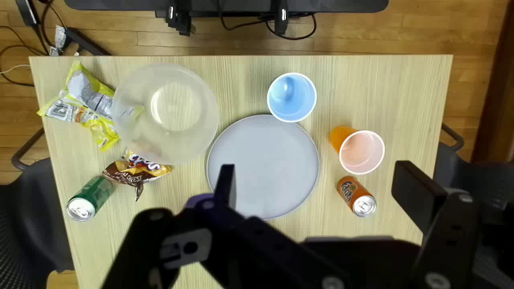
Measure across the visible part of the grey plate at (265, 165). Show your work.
Real size ≈ 26.4 cm
Edge pixels: (224, 130), (305, 199)
Size in the image = √((305 - 224)² + (199 - 130)²) = 106 px
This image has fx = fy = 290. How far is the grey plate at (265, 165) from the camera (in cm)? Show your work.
Depth = focal length × real size / size in the image = 290 × 26.4 / 106 = 72.2 cm
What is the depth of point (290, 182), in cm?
71.4
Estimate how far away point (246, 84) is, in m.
0.643
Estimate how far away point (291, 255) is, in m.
0.081
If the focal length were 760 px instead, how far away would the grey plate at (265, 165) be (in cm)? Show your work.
Depth = focal length × real size / size in the image = 760 × 26.4 / 106 = 189.3 cm
